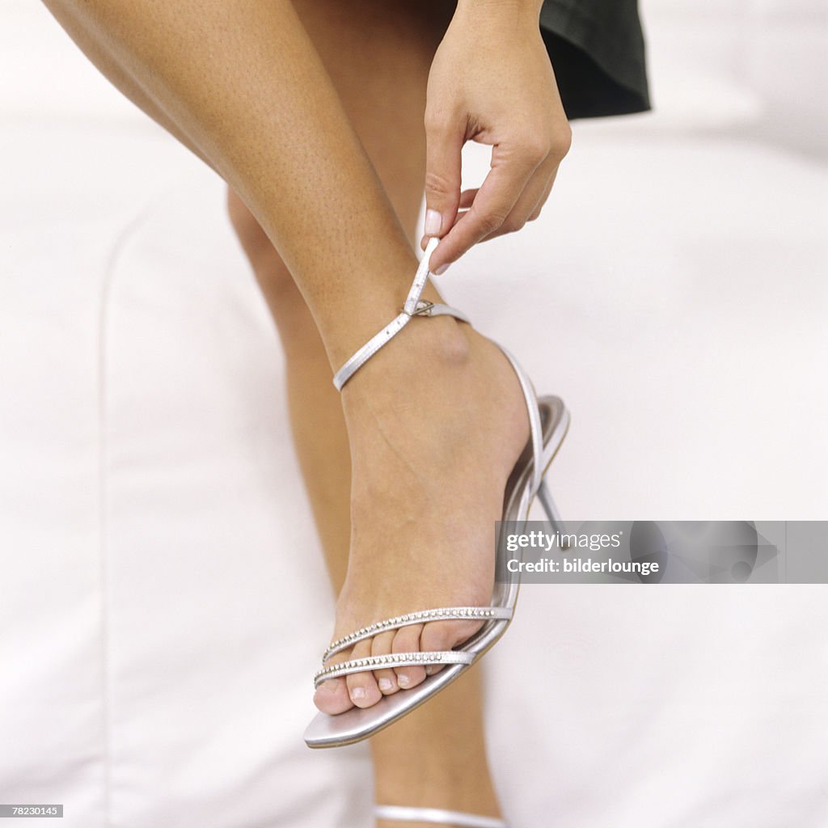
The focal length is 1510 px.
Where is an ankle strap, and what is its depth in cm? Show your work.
Position in the image: (400, 320)
Edges: (335, 386), (438, 239)
Size in the image = sqrt((438 - 335)**2 + (386 - 239)**2) = 179 px
True size ~ 8.9 cm
Distance from the camera = focal length * true size / size in the image = 1510 * 8.9 / 179 = 75.1 cm
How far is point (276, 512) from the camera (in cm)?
95.3
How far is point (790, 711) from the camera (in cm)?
84.8
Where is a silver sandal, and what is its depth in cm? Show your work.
Position in the image: (504, 590)
Edges: (371, 735), (499, 346)
Size in the image = sqrt((499 - 371)**2 + (735 - 346)**2) = 410 px
True size ~ 20.4 cm
Distance from the camera = focal length * true size / size in the image = 1510 * 20.4 / 410 = 75.1 cm
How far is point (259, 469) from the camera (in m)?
0.976
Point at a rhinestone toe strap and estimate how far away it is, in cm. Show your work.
Position in the image: (420, 618)
Edges: (325, 650), (511, 610)
Size in the image = sqrt((511 - 325)**2 + (650 - 610)**2) = 190 px
True size ~ 9.4 cm
Distance from the camera = focal length * true size / size in the image = 1510 * 9.4 / 190 = 74.7 cm
